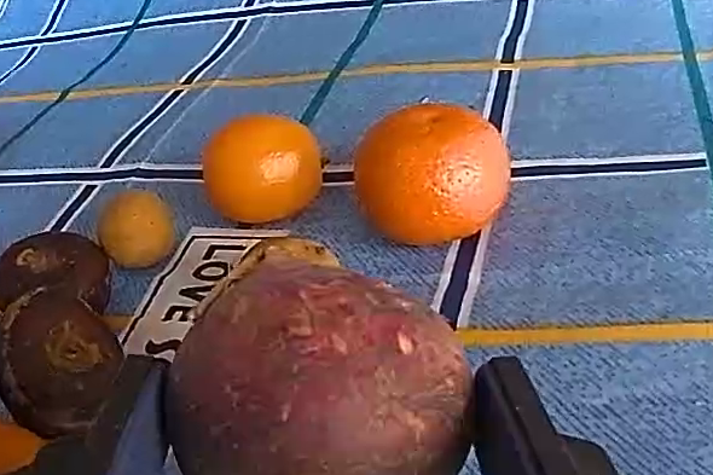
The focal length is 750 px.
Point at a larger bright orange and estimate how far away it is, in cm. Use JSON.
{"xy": [432, 169], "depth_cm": 20.5}
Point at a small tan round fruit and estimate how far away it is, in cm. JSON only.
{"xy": [137, 224], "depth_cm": 23.3}
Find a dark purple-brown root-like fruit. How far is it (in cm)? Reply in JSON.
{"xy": [318, 393], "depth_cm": 9.9}
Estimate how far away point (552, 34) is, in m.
0.320
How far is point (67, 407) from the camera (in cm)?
16.6
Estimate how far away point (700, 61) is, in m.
0.272
